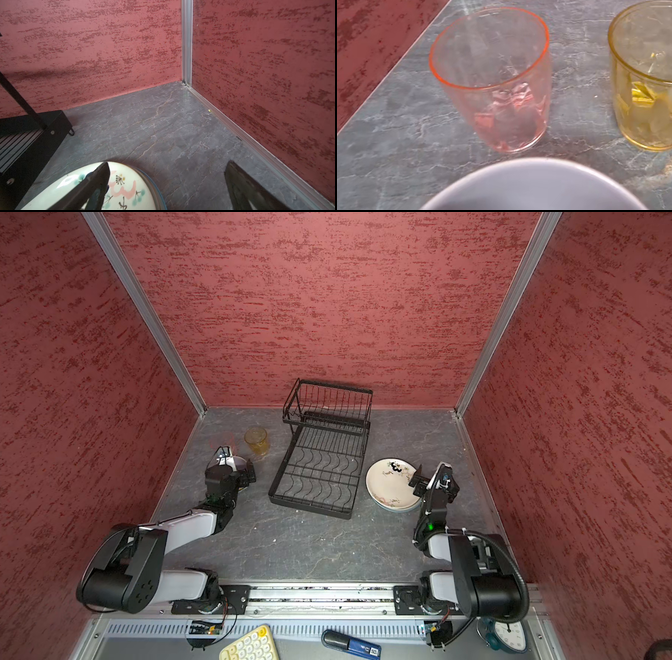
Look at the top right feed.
How big is the depth gap between point (373, 112) and point (614, 85)? [inches] Return JSON.
Answer:
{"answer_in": 5.0}
Find the depth of point (421, 37). [inches] Return JSON.
Answer:
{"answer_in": 15.3}
What distance separates point (457, 2) from the camera? [inches] Return JSON.
Answer:
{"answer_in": 16.7}
Where along the depth axis is point (391, 34), counting from the camera? [inches] Return JSON.
Answer:
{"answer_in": 17.0}
Going by depth from the camera, is point (640, 16) the nearer one relative to point (386, 134)? Return JSON.
Answer:
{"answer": true}
How far apart, point to point, are point (614, 85) and point (640, 16)? [inches] Return JSON.
Answer:
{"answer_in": 2.1}
